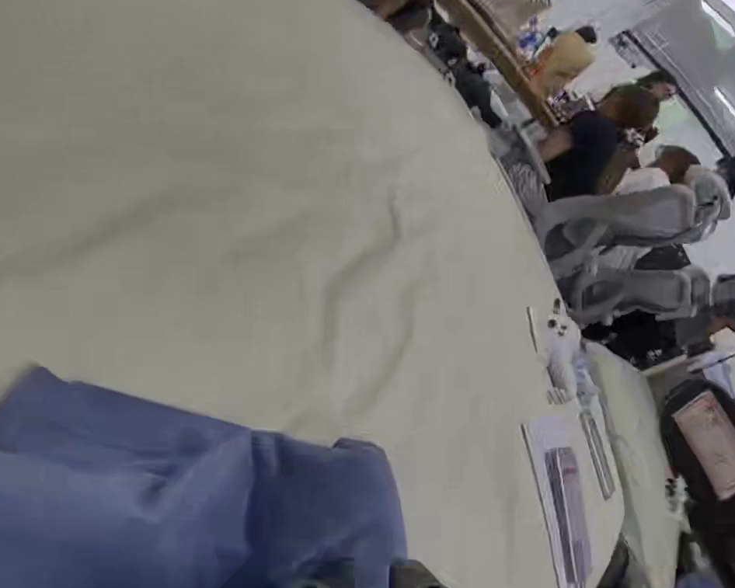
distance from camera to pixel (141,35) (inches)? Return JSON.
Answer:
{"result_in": 9.5}
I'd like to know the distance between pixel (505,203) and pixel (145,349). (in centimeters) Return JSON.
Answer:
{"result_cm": 73.2}
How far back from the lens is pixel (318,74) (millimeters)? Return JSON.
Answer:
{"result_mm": 411}
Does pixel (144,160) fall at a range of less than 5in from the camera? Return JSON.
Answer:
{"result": false}
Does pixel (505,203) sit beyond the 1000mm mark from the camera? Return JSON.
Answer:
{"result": false}
